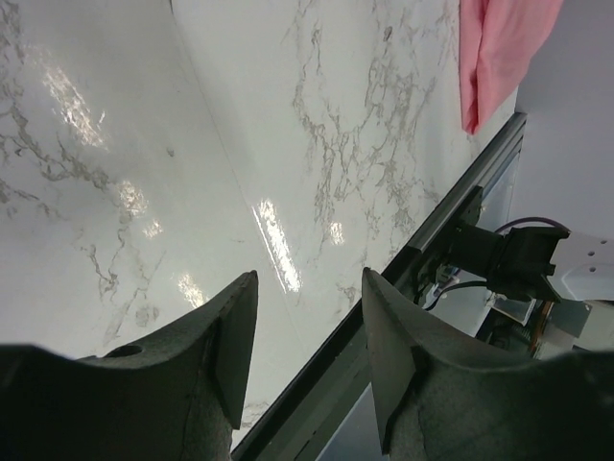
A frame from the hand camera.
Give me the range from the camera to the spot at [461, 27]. 35.3 cm, roughly.
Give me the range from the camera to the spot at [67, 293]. 15.9 cm, roughly.
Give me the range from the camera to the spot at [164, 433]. 6.3 cm, roughly.
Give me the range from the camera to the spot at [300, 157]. 24.4 cm, roughly.
